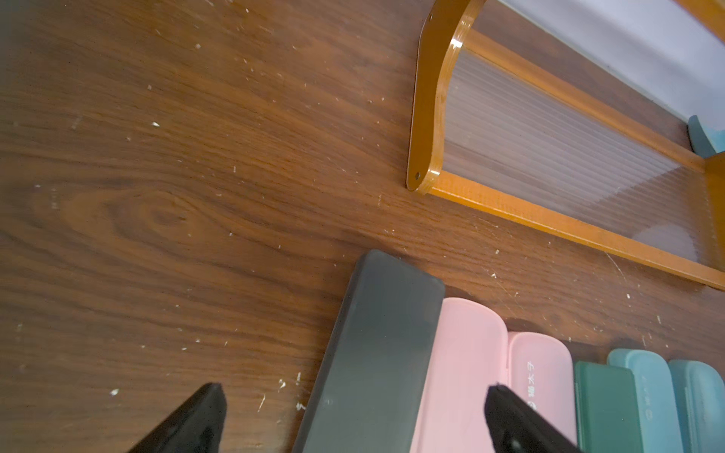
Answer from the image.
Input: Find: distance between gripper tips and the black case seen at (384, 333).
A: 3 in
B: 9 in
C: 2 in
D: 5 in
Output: A
